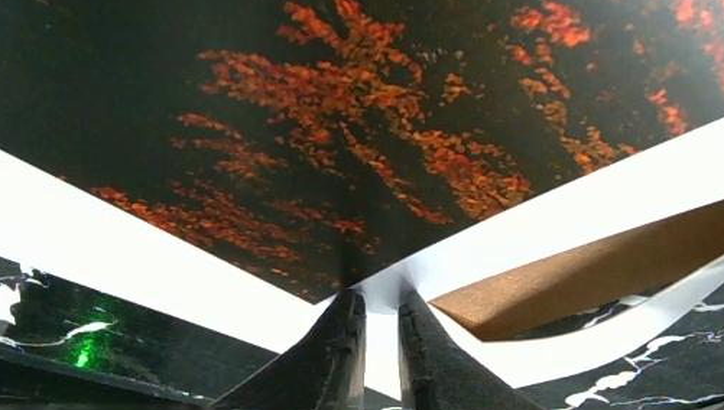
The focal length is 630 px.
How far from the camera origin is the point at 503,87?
0.094 m

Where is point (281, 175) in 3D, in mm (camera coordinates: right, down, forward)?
(-14, -5, 114)

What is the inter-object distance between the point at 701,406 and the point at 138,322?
17.0 centimetres

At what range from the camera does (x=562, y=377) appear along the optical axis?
17.8 cm

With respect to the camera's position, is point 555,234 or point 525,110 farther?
point 555,234

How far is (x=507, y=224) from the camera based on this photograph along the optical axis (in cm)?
12.0

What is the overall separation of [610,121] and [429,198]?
35 mm

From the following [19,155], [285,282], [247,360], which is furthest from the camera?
[247,360]

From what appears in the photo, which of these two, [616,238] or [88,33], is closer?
[88,33]

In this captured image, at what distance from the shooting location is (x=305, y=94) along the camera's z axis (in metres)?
0.099

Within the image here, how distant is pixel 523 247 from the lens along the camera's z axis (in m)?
0.125

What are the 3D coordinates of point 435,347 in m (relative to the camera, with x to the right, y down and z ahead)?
(0.012, 0.024, 0.103)

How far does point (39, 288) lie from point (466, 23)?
131mm

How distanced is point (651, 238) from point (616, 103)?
0.038 m

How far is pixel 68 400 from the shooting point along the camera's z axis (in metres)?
0.217

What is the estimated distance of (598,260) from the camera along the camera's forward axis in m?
0.127

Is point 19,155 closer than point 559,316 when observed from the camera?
Yes

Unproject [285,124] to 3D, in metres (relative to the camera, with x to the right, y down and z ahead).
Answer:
(-0.012, -0.013, 0.104)

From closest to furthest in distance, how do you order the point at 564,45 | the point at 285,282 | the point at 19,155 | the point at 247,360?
the point at 564,45 → the point at 19,155 → the point at 285,282 → the point at 247,360

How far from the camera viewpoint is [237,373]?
19.6cm

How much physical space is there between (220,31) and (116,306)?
101 mm

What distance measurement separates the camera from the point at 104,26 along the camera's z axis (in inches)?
3.63

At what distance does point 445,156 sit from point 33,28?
0.216ft
